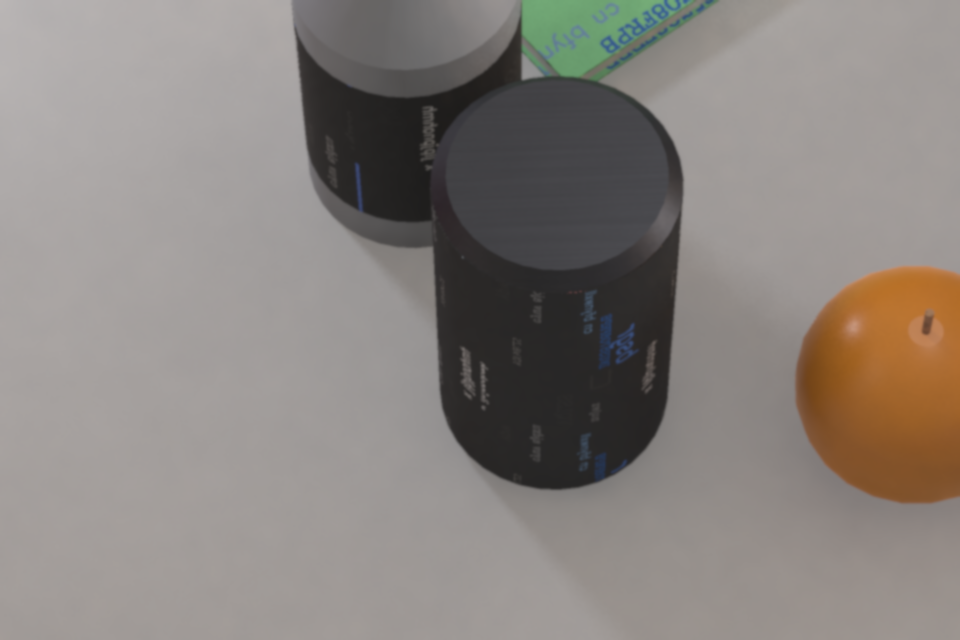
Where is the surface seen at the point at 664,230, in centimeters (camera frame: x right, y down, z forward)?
(4.8, -2.3, 88.4)

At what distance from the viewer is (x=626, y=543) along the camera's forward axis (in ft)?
3.191

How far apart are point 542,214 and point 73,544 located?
0.184 metres

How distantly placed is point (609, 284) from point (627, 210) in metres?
0.020

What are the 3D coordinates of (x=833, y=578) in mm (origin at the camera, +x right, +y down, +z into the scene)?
(100, 73, 967)

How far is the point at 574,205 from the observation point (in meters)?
0.885

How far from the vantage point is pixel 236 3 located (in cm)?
106.5

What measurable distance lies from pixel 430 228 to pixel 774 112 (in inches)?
4.51

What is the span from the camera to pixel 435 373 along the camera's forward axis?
1.000 m

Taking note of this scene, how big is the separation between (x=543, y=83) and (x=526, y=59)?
5.94 inches

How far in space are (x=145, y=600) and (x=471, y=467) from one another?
10.1cm

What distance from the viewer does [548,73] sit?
1.050 m

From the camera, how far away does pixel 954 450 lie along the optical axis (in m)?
0.934

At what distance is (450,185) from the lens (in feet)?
2.915

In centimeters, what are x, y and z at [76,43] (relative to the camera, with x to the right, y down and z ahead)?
(-12.5, -8.5, 105.8)

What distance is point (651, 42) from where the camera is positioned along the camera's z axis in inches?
41.53

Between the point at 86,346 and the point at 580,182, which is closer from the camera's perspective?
the point at 580,182

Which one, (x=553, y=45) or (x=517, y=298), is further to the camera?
(x=553, y=45)

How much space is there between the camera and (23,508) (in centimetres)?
98.0

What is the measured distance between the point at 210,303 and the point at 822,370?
0.617 ft
